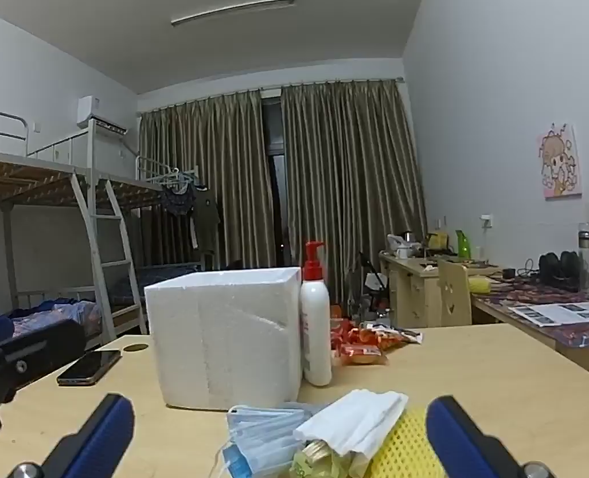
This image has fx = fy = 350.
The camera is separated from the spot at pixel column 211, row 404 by 38 cm.
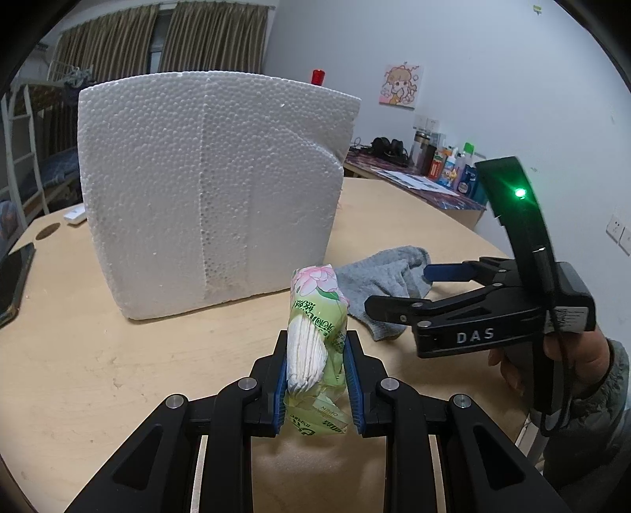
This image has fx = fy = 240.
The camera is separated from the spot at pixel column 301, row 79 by 183 cm.
